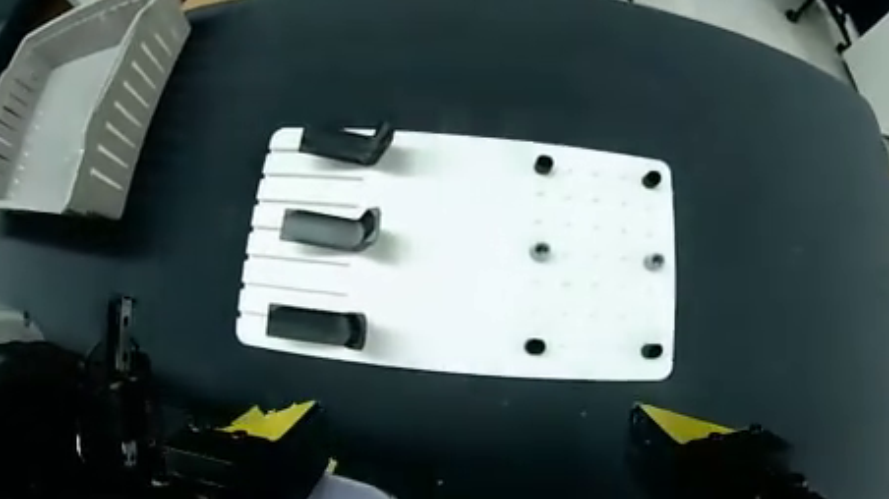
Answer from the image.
the white board width estimate (m)	0.158
lens-to-white board distance (m)	0.260
